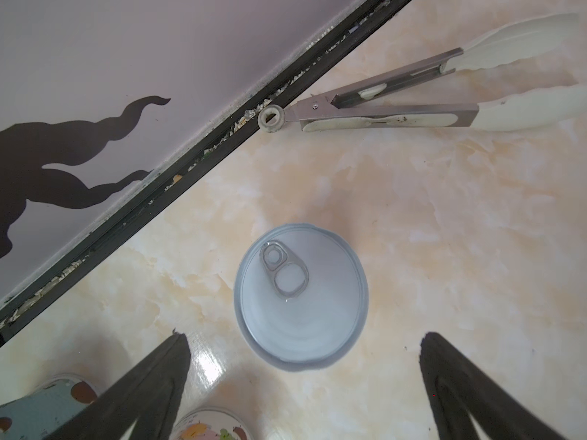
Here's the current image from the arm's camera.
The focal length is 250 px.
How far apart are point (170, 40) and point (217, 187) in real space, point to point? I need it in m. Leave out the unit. 0.109
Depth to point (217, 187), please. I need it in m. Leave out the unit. 0.216
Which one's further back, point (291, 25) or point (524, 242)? point (291, 25)
